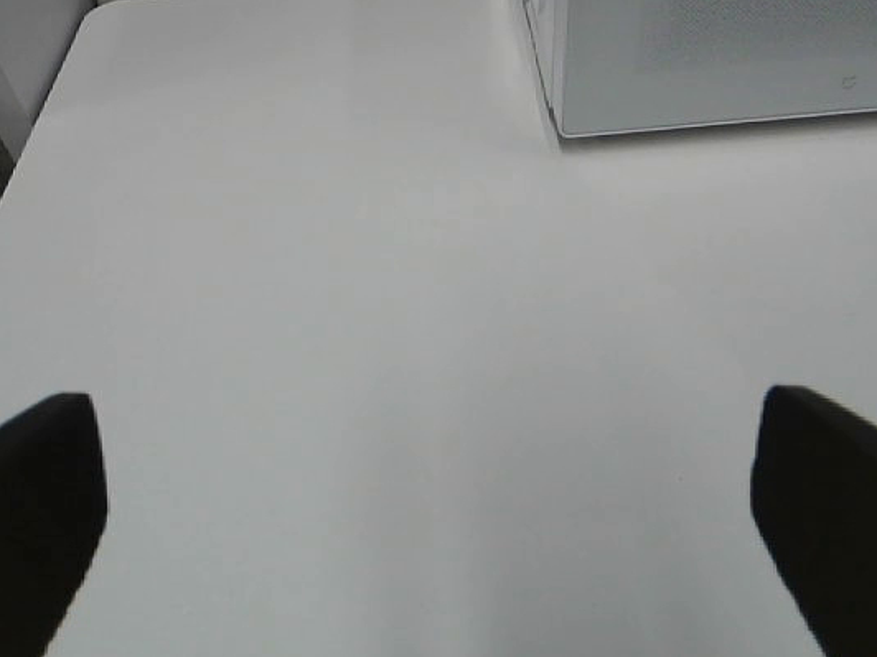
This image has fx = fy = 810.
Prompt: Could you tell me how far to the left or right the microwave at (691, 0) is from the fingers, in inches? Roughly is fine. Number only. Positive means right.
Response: 6

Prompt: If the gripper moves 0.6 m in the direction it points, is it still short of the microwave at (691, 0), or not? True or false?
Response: false

